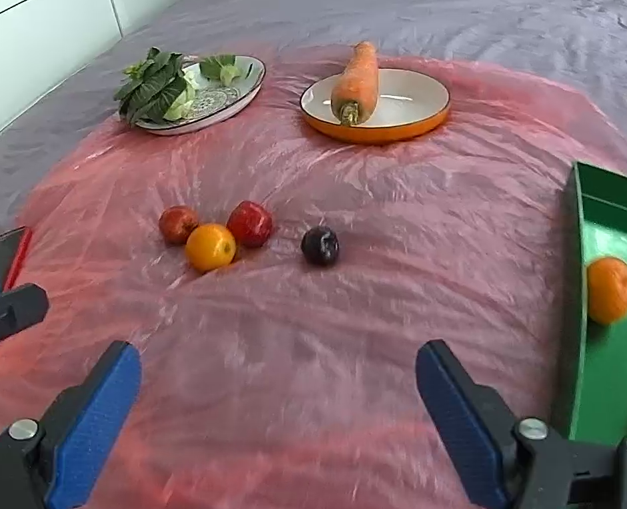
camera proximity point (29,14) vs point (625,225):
point (625,225)
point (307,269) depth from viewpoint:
287 millimeters
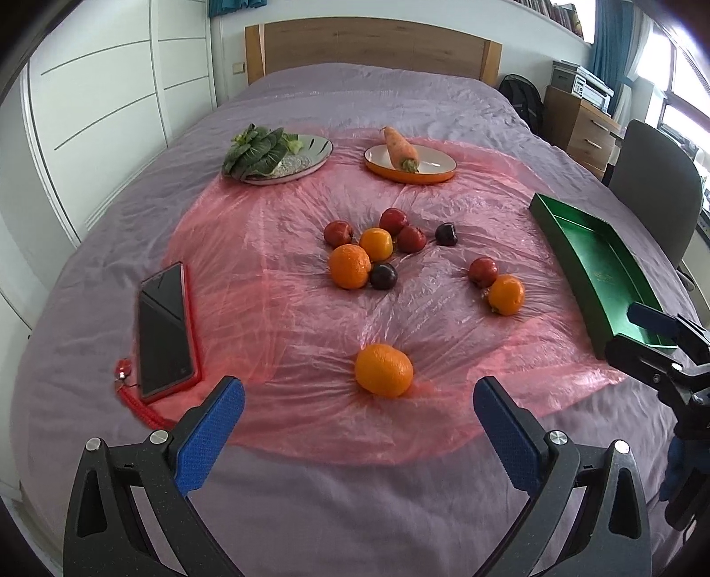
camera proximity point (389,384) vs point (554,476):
point (554,476)
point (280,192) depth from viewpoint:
361 millimeters
